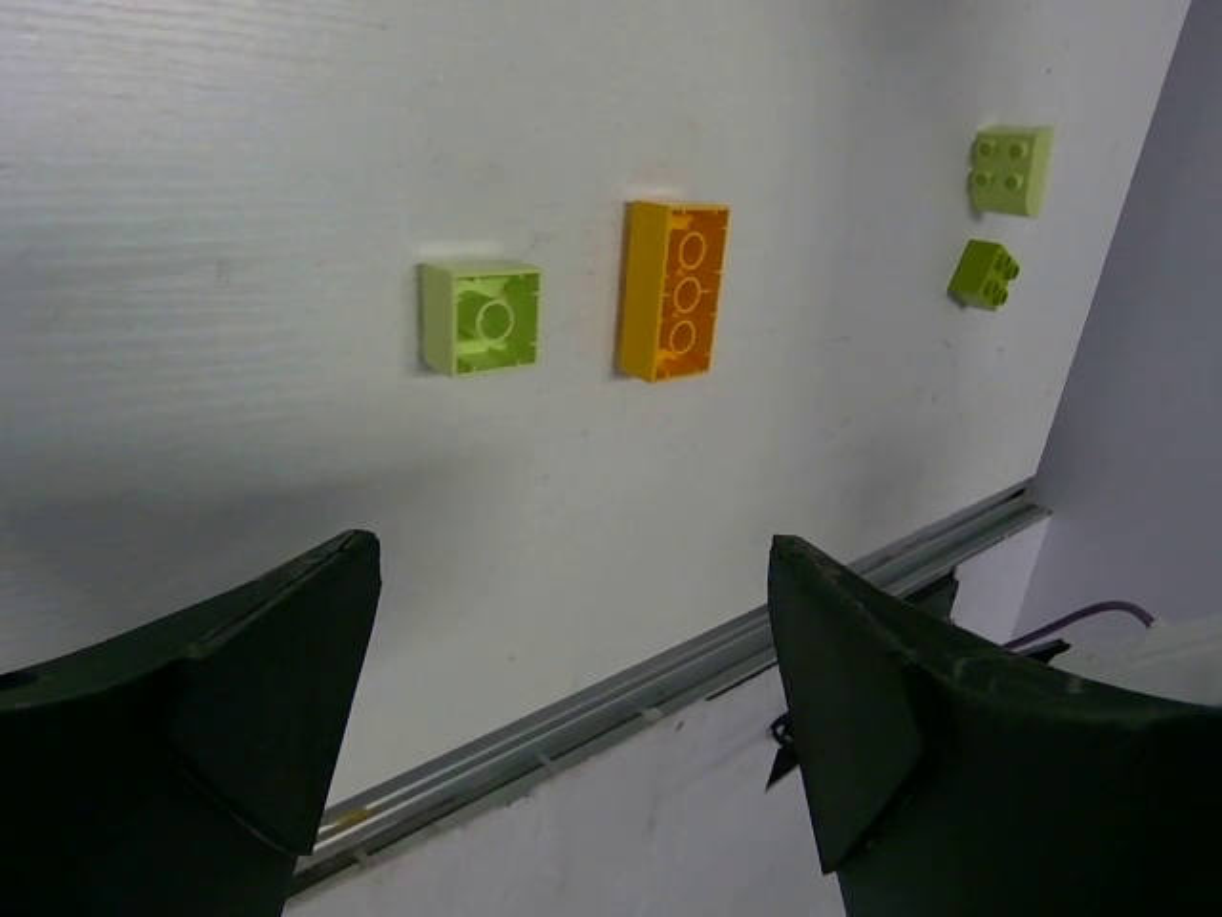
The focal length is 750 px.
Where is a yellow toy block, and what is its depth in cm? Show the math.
Position in the image: (676, 239)
Opposite edges: (668, 376), (679, 205)
Size in the image = √((679 − 668)² + (376 − 205)²) = 171 px
Actual size ≈ 6.3 cm
Distance from the camera = focal length × actual size / size in the image = 750 × 6.3 / 171 = 27.6 cm
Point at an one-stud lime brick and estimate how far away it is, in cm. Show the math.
Position in the image: (482, 304)
Opposite edges: (422, 319), (537, 319)
Size in the image = 537 − 422 = 115 px
Actual size ≈ 3.5 cm
Distance from the camera = focal length × actual size / size in the image = 750 × 3.5 / 115 = 22.8 cm
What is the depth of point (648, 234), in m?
0.267
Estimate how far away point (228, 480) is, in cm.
21.6
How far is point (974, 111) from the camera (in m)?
0.394
